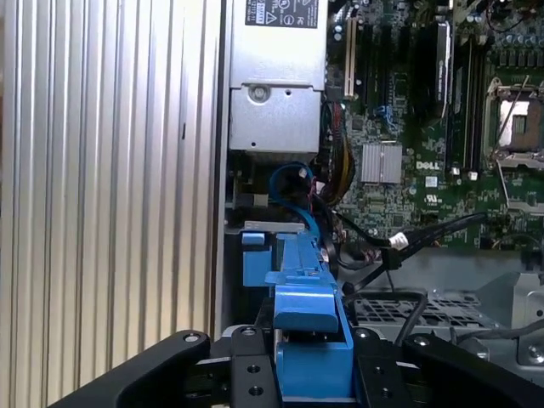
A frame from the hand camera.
Work out how far the spot at (30, 27) is from the camera's viewpoint. Measure in cm. Just the number.
39.3
Do you think the spot at (345, 137) or the spot at (114, 331) is closer to the camera?
spot at (345, 137)
Which is the far one, the spot at (141, 391) or the spot at (25, 295)?
spot at (25, 295)
The spot at (357, 53) is less than 80 cm from camera, true?
Yep
What is the depth value of the spot at (184, 53), in cm? Just the number.
39.5
How far is it from the spot at (141, 391) over to the spot at (184, 53), in cm? Just the number.
39.1
Tell me how far it is between the spot at (345, 137) and the spot at (357, 53). Measure in cm. Just the number.
12.7
